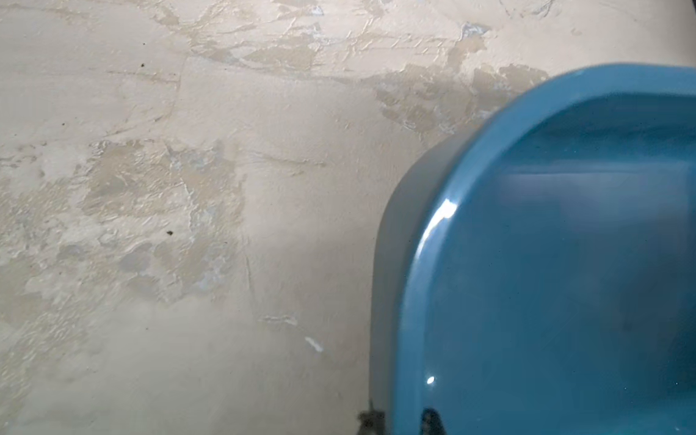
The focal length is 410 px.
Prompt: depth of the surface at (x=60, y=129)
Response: 22.8 centimetres.

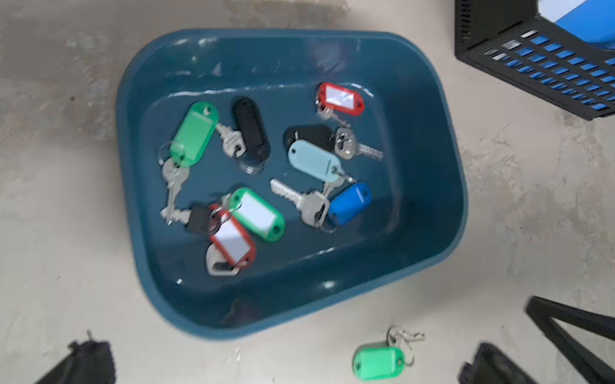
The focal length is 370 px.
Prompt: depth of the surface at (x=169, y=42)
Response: 19.9 centimetres.

